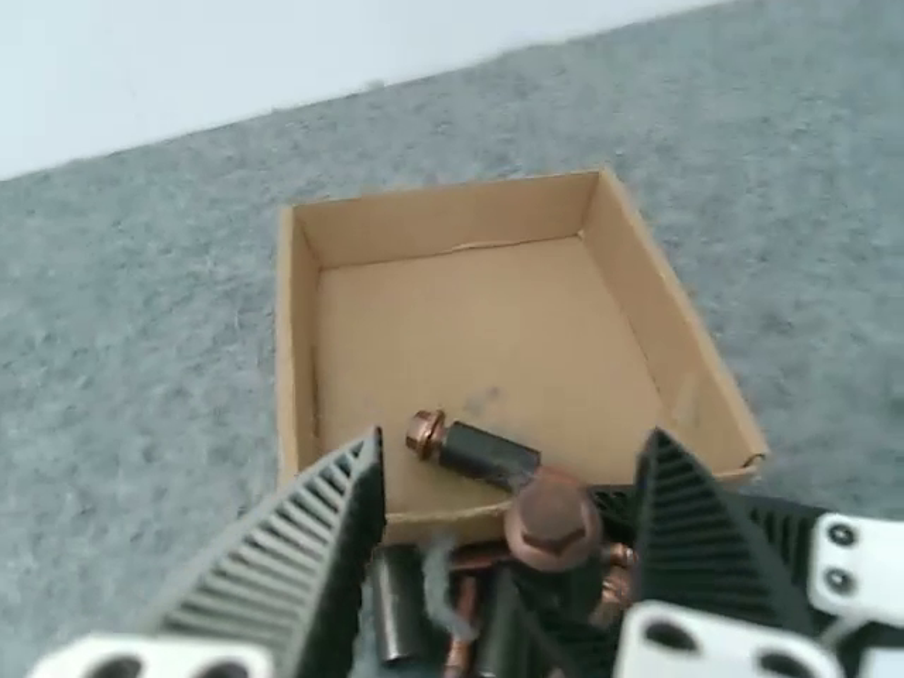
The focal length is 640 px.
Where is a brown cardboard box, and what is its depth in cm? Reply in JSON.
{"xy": [519, 307], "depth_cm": 30.1}
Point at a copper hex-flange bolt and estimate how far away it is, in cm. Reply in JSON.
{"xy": [554, 530], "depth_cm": 13.3}
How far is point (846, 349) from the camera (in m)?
0.268
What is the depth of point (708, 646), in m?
0.072
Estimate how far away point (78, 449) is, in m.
0.263
